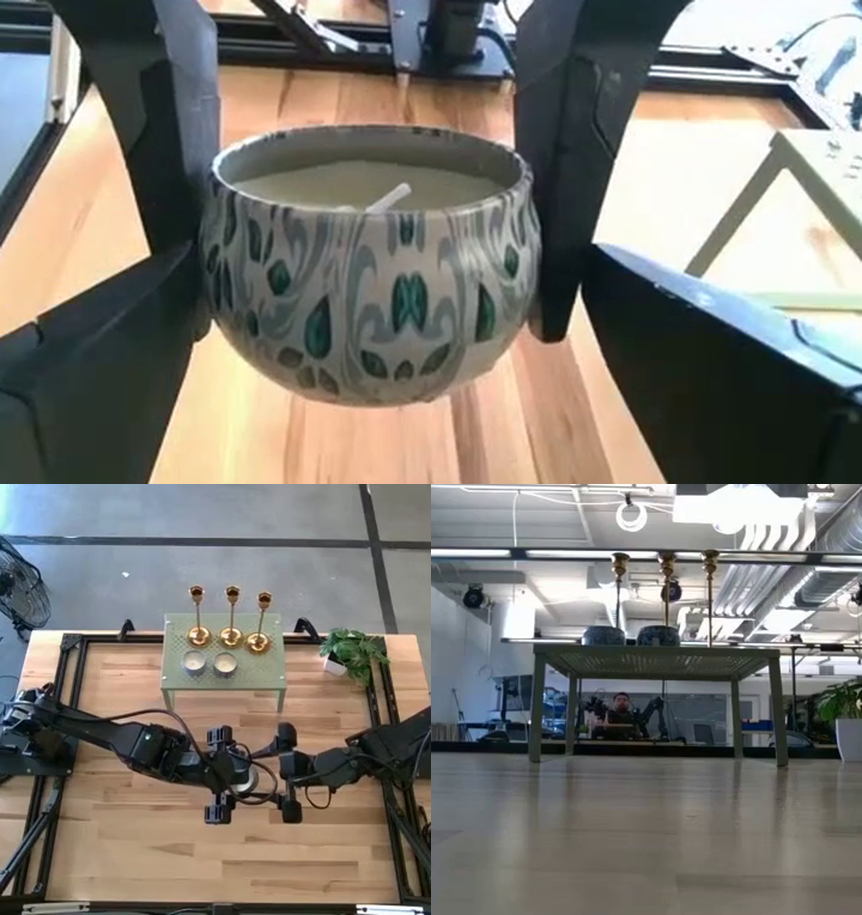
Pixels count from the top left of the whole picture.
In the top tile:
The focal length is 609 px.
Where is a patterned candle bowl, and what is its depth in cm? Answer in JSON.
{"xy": [373, 274], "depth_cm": 8.6}
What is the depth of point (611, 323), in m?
0.10
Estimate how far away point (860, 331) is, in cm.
43.6
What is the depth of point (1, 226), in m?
0.42
